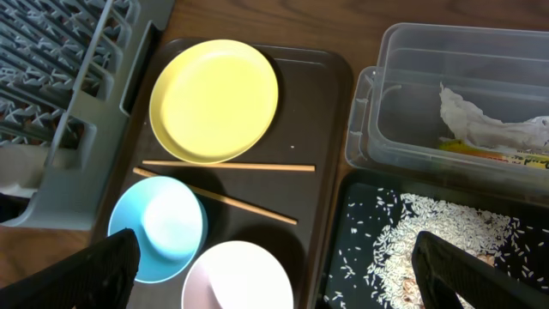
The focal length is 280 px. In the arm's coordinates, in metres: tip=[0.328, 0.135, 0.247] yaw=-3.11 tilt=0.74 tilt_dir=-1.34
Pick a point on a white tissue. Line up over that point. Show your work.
White tissue: pixel (479, 130)
Going straight down, the gripper lands at: (309, 242)
Error right in the image: about 0.193 m
Error up in the image: about 0.121 m
Image right, in the arm's axes = (cos(yaw), sin(yaw)) = (cos(-3.11), sin(-3.11)) = (-1.000, -0.032)
Image up, in the arm's axes = (-sin(yaw), cos(yaw)) = (0.032, -1.000)
Move = error right * image right + error up * image up = 0.193 * (-1.000, -0.032) + 0.121 * (0.032, -1.000) = (-0.189, -0.127) m
Target = tip + move = (0.328, 0.135) + (-0.189, -0.127) = (0.139, 0.008) m
Distance to move = sqrt((-0.189)^2 + (-0.127)^2) = 0.228 m
Already lined up (within 0.02 m)? 0.228 >= 0.02, so no
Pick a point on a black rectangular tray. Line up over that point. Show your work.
Black rectangular tray: pixel (300, 141)
Going straight down, the gripper lands at: (309, 242)
Error right in the image: about -0.008 m
Error up in the image: about 0.127 m
Image right, in the arm's axes = (cos(yaw), sin(yaw)) = (cos(-3.11), sin(-3.11)) = (-1.000, -0.032)
Image up, in the arm's axes = (-sin(yaw), cos(yaw)) = (0.032, -1.000)
Move = error right * image right + error up * image up = -0.008 * (-1.000, -0.032) + 0.127 * (0.032, -1.000) = (0.012, -0.127) m
Target = tip + move = (0.328, 0.135) + (0.012, -0.127) = (0.340, 0.008) m
Distance to move = sqrt(0.012^2 + (-0.127)^2) = 0.128 m
Already lined up (within 0.02 m)? 0.128 >= 0.02, so no
